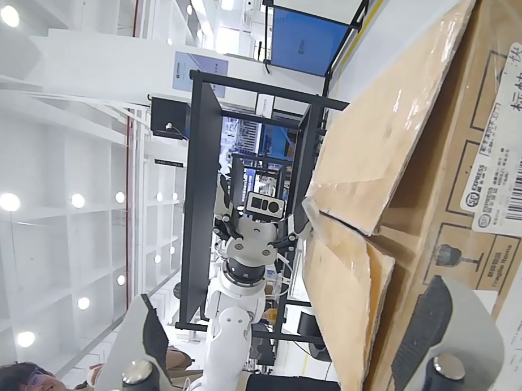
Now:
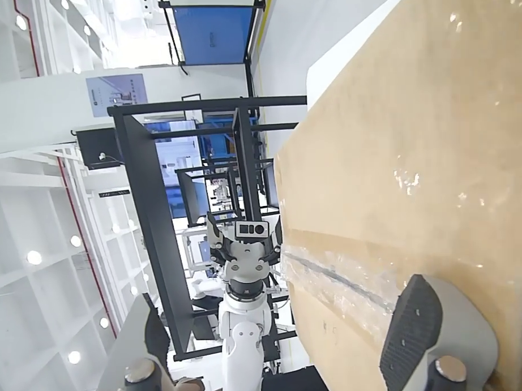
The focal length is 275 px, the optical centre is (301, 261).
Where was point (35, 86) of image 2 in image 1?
[129, 44]
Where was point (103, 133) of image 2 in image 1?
[176, 105]
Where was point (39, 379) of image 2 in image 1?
[45, 312]
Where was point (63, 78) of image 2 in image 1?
[155, 45]
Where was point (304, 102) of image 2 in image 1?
hidden
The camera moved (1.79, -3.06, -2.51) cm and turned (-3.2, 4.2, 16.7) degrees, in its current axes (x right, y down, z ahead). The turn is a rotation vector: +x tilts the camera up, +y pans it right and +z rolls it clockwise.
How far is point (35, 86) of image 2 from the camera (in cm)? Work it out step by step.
In image 1: (129, 44)
Lens distortion: too large to triangulate
Depth by eye ≈ 262.8 cm
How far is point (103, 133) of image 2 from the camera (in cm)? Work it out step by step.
In image 1: (176, 105)
Lens distortion: too large to triangulate
Depth by eye ≈ 299.4 cm
